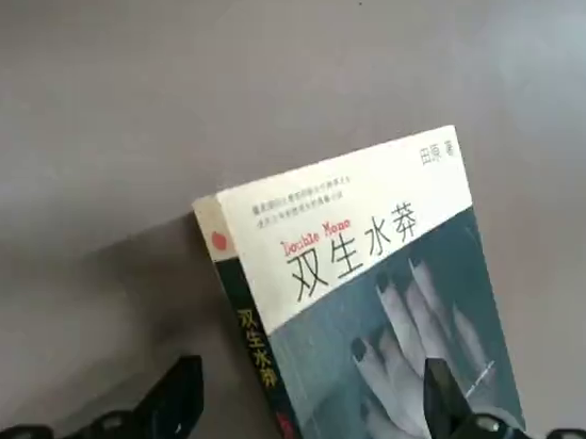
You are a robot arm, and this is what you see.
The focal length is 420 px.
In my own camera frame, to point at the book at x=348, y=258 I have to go up.
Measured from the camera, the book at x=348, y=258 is 17.3 cm away.
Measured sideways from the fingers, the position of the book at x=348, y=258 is 1.3 cm to the right.
